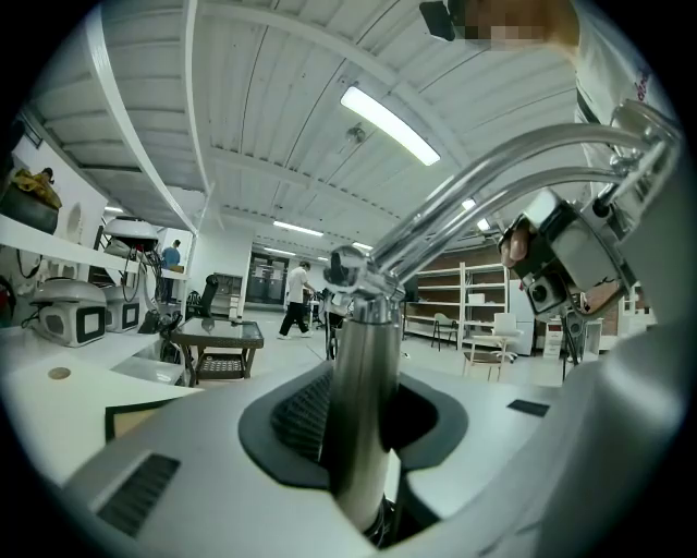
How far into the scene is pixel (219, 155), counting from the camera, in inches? approx. 66.3 in
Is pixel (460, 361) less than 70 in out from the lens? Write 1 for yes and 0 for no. 0
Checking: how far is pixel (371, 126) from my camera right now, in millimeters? approx. 1481 mm
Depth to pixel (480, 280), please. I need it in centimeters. approx. 346.1 cm
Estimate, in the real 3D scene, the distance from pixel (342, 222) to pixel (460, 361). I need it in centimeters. approx. 386.2 cm
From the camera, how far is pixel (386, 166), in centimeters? approx. 208.5 cm
